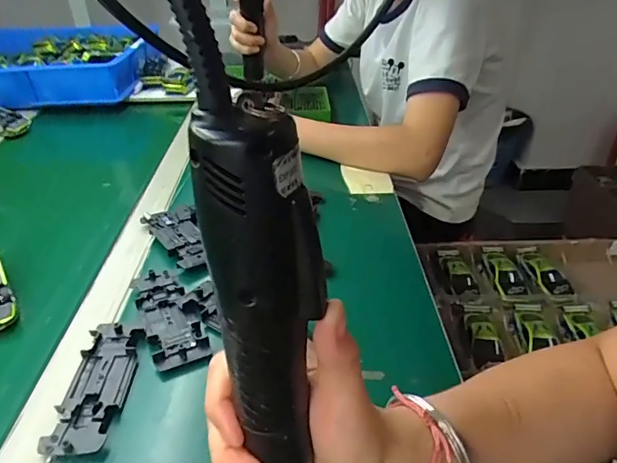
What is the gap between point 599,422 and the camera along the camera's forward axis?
1.007 feet

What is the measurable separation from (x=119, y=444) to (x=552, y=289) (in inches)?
28.17

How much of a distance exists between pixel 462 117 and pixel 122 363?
66.4cm

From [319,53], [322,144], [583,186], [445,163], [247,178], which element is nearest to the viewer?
[247,178]

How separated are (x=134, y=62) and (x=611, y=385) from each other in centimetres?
99.2

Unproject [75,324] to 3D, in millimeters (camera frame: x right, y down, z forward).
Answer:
(-219, 87, 428)

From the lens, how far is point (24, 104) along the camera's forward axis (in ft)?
2.986

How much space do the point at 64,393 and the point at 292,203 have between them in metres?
0.300

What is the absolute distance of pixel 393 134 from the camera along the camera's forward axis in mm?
661

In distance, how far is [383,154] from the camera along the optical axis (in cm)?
68.2

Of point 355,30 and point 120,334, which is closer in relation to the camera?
point 120,334

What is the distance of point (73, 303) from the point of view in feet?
1.492

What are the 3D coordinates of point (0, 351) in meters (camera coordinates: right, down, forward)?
(-0.275, 0.107, 0.405)

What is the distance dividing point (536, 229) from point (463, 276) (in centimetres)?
96.5

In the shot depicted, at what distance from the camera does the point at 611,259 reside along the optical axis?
0.871 meters

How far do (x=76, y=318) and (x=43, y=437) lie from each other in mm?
135

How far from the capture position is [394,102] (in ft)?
2.821

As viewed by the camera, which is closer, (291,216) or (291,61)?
(291,216)

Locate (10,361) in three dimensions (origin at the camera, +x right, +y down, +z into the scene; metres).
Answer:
(-0.259, 0.113, 0.395)

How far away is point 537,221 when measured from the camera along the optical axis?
5.349ft

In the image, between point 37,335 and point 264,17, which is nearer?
point 37,335

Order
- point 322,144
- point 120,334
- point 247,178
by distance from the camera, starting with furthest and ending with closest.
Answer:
point 322,144
point 120,334
point 247,178

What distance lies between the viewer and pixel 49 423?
1.085ft
